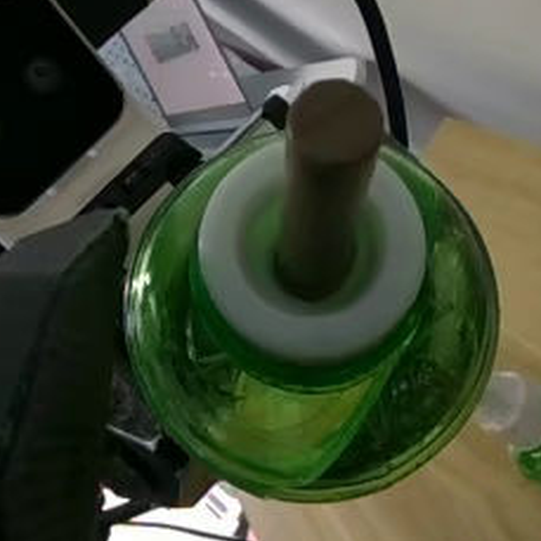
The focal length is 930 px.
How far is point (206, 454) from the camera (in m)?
0.10
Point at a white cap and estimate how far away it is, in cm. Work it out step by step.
Pixel: (518, 409)
Endpoints: (504, 441), (533, 382)
Size in the image = sqrt((533 - 504)^2 + (441 - 382)^2) = 66 px
Physical size ≈ 2.7 cm
Distance from the camera = focal length * physical size / size in the image = 930 * 2.7 / 66 = 38.0 cm
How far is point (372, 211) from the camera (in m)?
0.09
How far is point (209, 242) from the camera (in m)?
0.09
